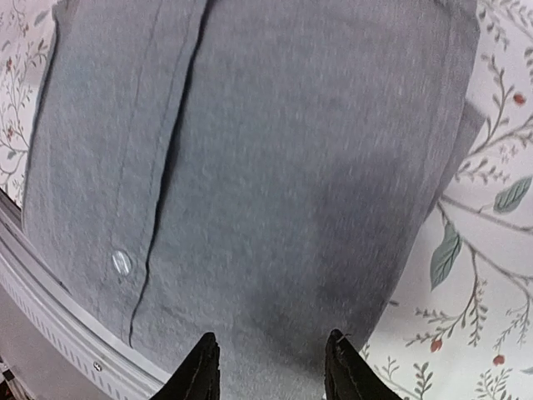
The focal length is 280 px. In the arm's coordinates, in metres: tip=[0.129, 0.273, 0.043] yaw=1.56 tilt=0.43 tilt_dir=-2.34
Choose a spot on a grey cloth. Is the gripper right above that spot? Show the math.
Grey cloth: pixel (315, 149)
Going straight down, the gripper lands at: (282, 323)
Error right in the image ≈ 0.012 m
Error up in the image ≈ 0.067 m
Image right, in the arm's axes = (cos(yaw), sin(yaw)) = (cos(1.56), sin(1.56)) = (0.011, 1.000)
Image up, in the arm's axes = (-sin(yaw), cos(yaw)) = (-1.000, 0.011)
Move = error right · image right + error up · image up = 0.012 · (0.011, 1.000) + 0.067 · (-1.000, 0.011) = (-0.067, 0.013) m
Target = tip + move = (0.129, 0.273) + (-0.067, 0.013) = (0.062, 0.286) m
Length of the move = √((-0.067)² + 0.013²) = 0.068 m
Lined up (within 0.02 m)? 0.068 ≥ 0.02, so no
